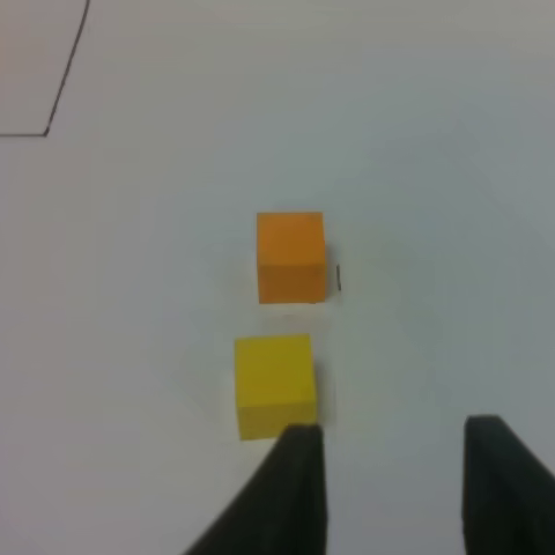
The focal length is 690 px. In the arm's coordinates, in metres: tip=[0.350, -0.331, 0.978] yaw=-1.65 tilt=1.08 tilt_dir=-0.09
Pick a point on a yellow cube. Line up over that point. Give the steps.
Yellow cube: at (275, 385)
Going straight down, the gripper lands: below the picture
Gap right in the picture ~ -0.041 m
Gap up in the picture ~ 0.129 m
Picture right, in the arm's axes = (cos(yaw), sin(yaw)) = (cos(-1.65), sin(-1.65)) = (-0.079, -0.997)
Picture up, in the arm's axes = (-sin(yaw), cos(yaw)) = (0.997, -0.079)
Move = gap right * picture right + gap up * picture up = -0.041 * (-0.079, -0.997) + 0.129 * (0.997, -0.079) = (0.132, 0.031) m
New position = tip + move = (0.350, -0.331) + (0.132, 0.031) = (0.482, -0.300) m
Distance to move = sqrt(0.132**2 + 0.031**2) = 0.136 m
Lined up before moving (within 0.02 m)? 0.136 >= 0.02, so no
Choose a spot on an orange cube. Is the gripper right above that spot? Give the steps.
Orange cube: at (290, 258)
Going straight down, the gripper lands: below the picture
Gap right in the picture ~ -0.039 m
Gap up in the picture ~ 0.209 m
Picture right, in the arm's axes = (cos(yaw), sin(yaw)) = (cos(-1.65), sin(-1.65)) = (-0.079, -0.997)
Picture up, in the arm's axes = (-sin(yaw), cos(yaw)) = (0.997, -0.079)
Move = gap right * picture right + gap up * picture up = -0.039 * (-0.079, -0.997) + 0.209 * (0.997, -0.079) = (0.211, 0.022) m
New position = tip + move = (0.350, -0.331) + (0.211, 0.022) = (0.561, -0.309) m
Distance to move = sqrt(0.211**2 + 0.022**2) = 0.212 m
Lined up (within 0.02 m)? 0.212 >= 0.02, so no
